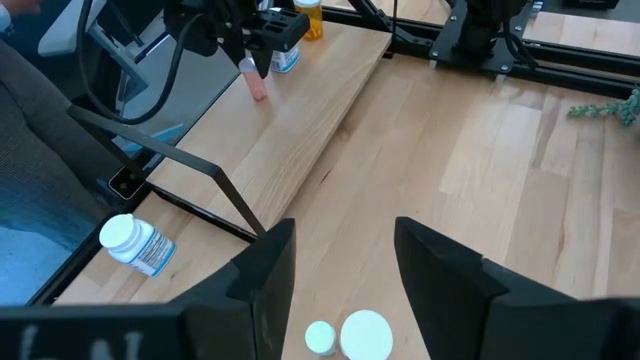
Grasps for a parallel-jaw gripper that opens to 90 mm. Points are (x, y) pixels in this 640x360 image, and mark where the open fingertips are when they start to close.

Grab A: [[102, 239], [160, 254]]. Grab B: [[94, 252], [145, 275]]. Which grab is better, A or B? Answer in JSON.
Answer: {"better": "A", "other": "slips"}

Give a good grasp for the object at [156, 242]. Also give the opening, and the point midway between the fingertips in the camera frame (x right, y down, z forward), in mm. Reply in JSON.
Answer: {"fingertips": [[108, 270], [157, 215]], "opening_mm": 77, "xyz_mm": [-216, 75, 375]}

